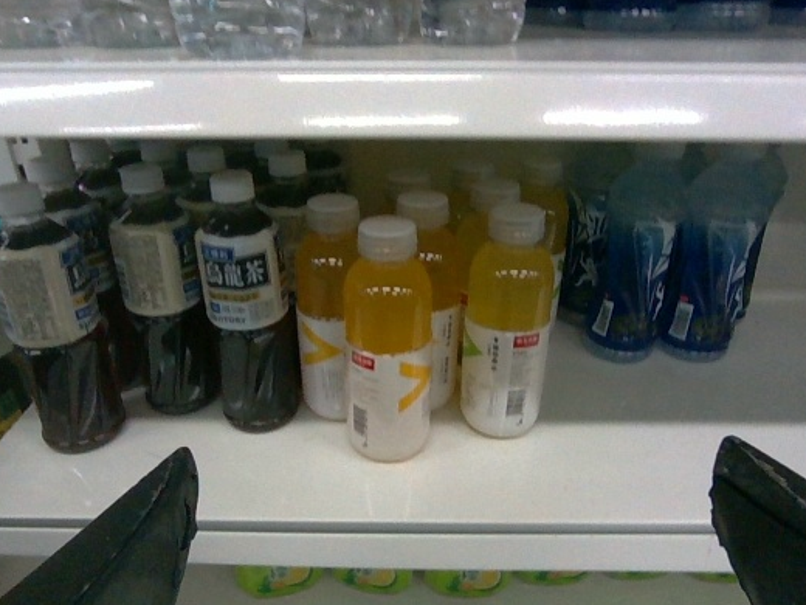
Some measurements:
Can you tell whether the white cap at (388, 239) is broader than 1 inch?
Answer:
Yes.
